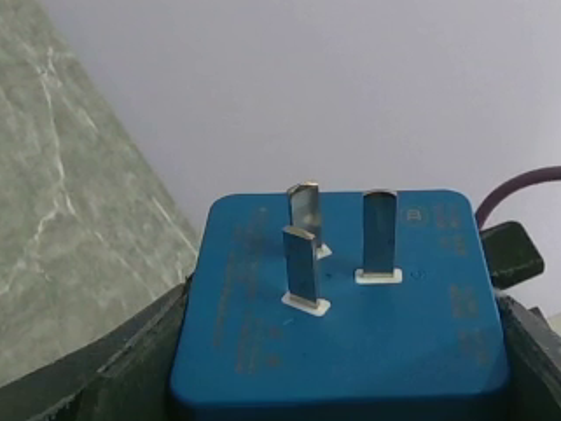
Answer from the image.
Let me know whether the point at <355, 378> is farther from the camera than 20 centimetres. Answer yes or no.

no

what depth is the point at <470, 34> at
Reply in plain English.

I'd estimate 68.1 centimetres.

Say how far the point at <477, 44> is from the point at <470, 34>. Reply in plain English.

I get 1.3 centimetres.

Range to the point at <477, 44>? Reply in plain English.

68.2 centimetres.

